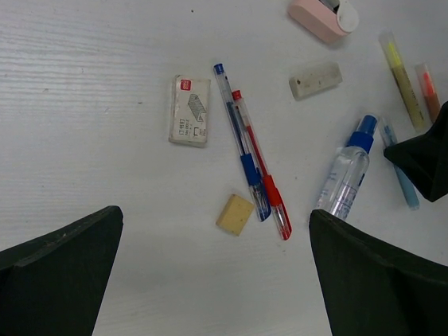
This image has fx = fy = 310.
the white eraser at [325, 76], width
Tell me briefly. 2.2 cm wide.
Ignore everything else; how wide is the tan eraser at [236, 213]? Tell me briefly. Around 2.5 cm, I'd say.
